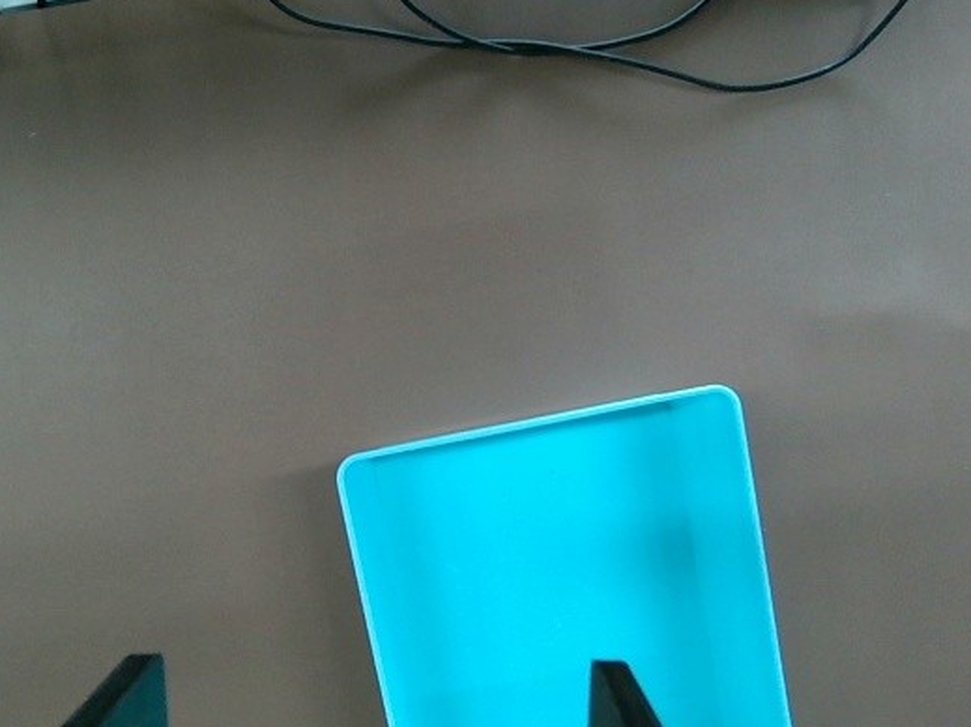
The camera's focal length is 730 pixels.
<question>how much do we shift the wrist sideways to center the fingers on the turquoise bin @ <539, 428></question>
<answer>Compared with the fingertips, the turquoise bin @ <539, 428> sits off to the side by 92 mm to the right.</answer>
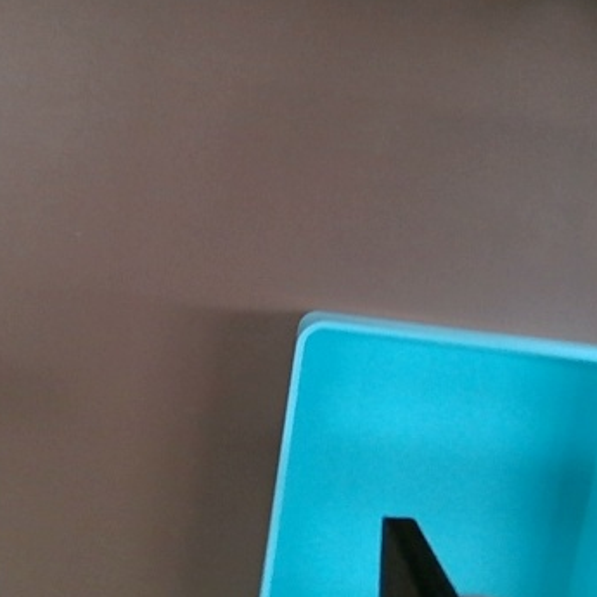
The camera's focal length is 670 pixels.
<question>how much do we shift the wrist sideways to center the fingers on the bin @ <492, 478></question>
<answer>Compared with the fingertips, the bin @ <492, 478> sits off to the side by 193 mm to the right.</answer>
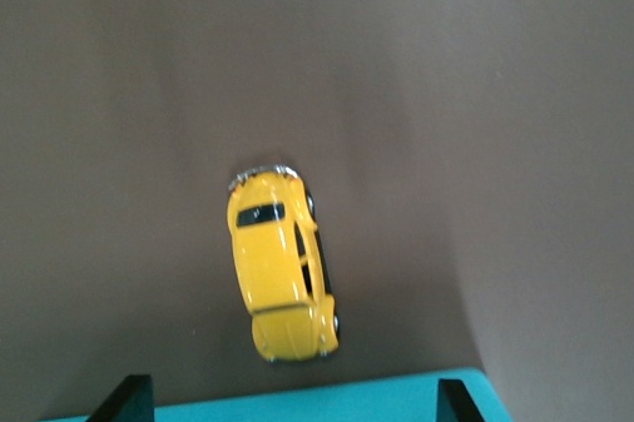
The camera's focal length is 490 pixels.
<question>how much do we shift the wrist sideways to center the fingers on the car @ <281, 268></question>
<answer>Compared with the fingertips, the car @ <281, 268> sits off to the side by 14 mm to the left.</answer>
